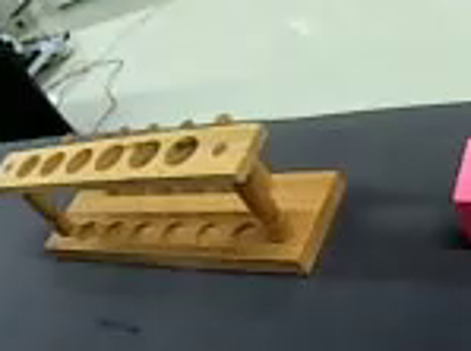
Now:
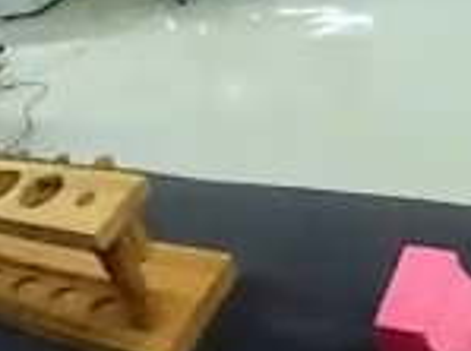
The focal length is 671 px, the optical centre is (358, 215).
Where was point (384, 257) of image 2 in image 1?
[454, 151]
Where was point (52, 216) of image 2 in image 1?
[195, 168]
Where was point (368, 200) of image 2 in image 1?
[434, 109]
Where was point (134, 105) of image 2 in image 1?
[209, 60]
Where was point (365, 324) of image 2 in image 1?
[448, 203]
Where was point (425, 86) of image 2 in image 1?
out of view
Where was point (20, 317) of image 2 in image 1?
[173, 256]
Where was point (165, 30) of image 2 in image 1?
out of view
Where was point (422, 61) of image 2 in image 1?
out of view
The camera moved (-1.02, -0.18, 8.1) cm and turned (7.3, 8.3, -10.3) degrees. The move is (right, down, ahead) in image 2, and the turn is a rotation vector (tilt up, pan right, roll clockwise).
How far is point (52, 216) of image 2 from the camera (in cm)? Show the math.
Same point in image 1: (195, 168)
Lens distortion: too large to triangulate
Estimated depth ≈ 24.1 cm
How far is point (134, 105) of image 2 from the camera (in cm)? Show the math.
Same point in image 1: (209, 60)
Lens distortion: too large to triangulate
Estimated depth ≈ 228.1 cm
